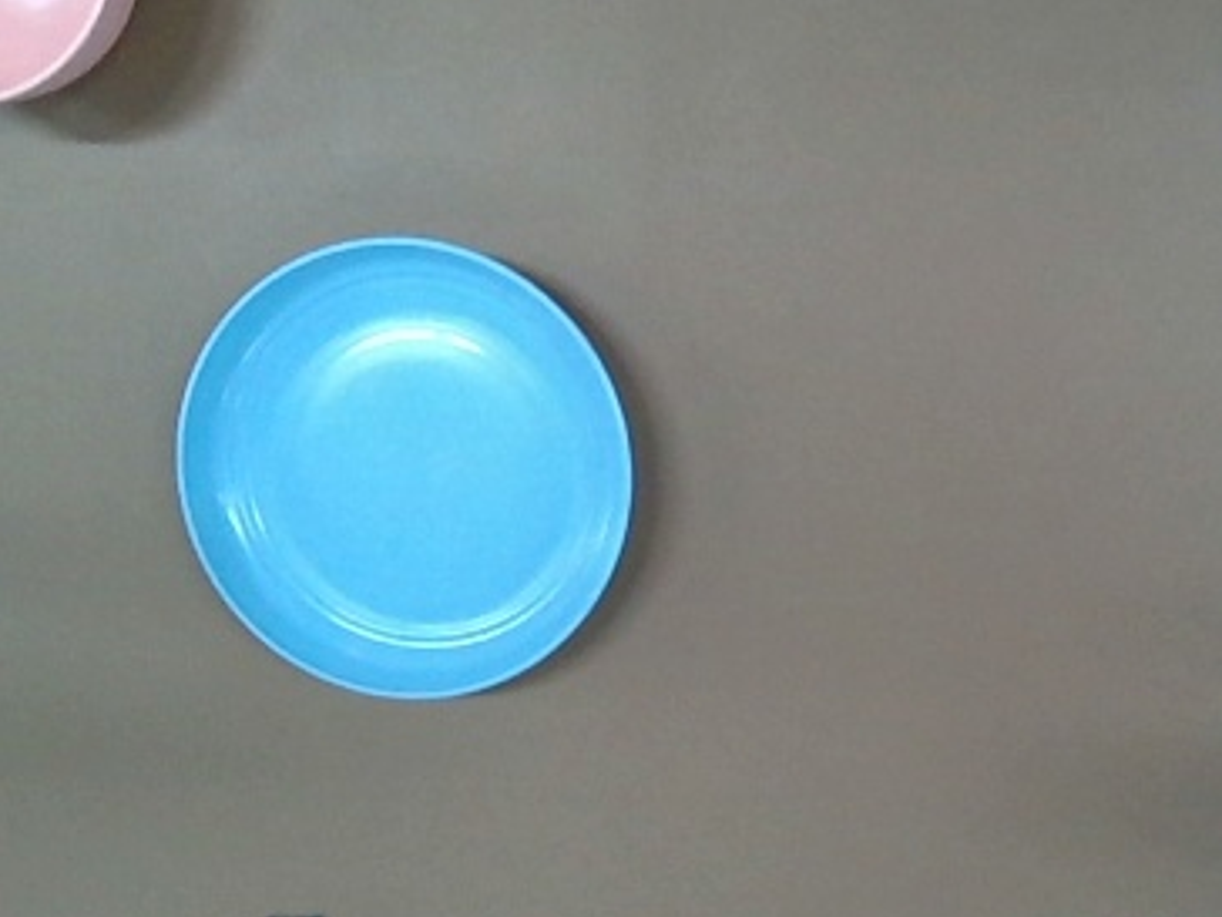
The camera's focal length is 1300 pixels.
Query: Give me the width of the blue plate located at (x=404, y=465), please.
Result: Close to 20.0 cm.
